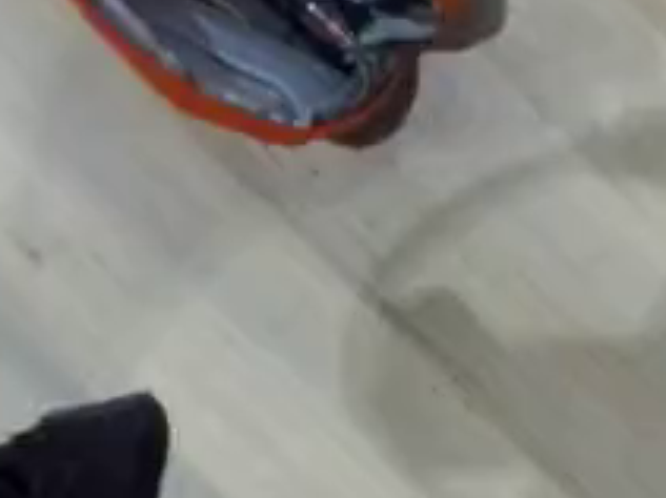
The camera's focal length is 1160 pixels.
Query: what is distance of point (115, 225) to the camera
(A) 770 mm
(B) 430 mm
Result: (B)
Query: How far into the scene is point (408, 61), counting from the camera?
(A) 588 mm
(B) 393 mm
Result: (B)
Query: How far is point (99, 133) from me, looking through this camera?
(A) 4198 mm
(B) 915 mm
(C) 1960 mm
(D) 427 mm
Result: (D)
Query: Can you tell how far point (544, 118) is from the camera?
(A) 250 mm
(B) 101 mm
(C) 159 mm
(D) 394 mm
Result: (D)
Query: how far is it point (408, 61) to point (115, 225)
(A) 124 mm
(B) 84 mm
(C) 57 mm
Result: (A)
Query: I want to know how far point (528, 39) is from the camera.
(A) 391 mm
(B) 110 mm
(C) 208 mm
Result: (A)
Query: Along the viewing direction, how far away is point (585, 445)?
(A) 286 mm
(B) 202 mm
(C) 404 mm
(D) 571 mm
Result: (C)
